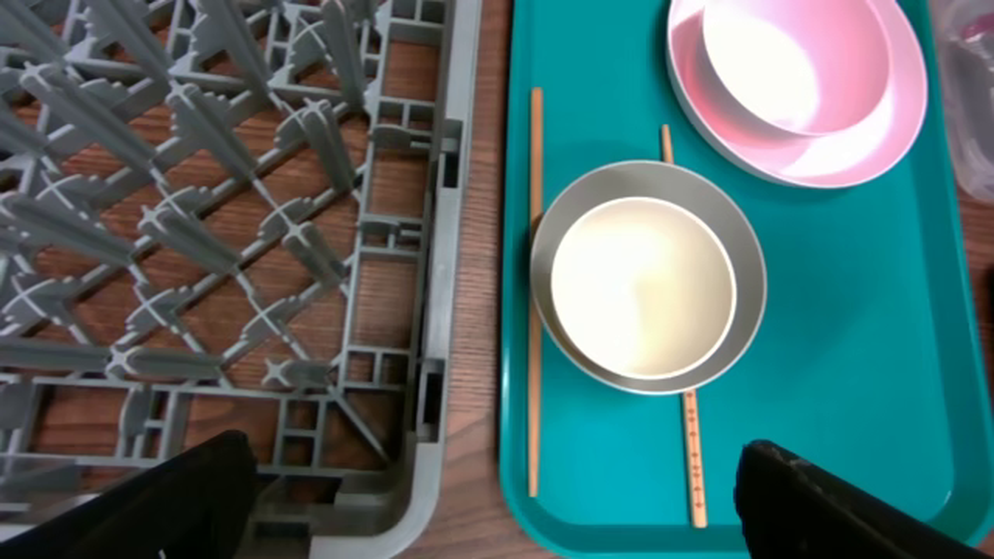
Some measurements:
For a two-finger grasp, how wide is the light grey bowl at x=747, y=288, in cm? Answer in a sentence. The real-world width of the light grey bowl at x=747, y=288 is close to 11.9 cm.
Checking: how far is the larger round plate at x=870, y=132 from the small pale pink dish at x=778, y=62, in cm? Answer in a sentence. The segment joining the larger round plate at x=870, y=132 and the small pale pink dish at x=778, y=62 has a length of 7.8 cm.
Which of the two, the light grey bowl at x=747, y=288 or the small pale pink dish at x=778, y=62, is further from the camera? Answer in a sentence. Depth comparison of the light grey bowl at x=747, y=288 and the small pale pink dish at x=778, y=62: the farther is the small pale pink dish.
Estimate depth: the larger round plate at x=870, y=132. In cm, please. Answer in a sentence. In camera coordinates, the larger round plate at x=870, y=132 has a depth of 34.0 cm.
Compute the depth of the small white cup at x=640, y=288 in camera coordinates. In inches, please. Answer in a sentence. In this image, the depth of the small white cup at x=640, y=288 is roughly 8.5 in.
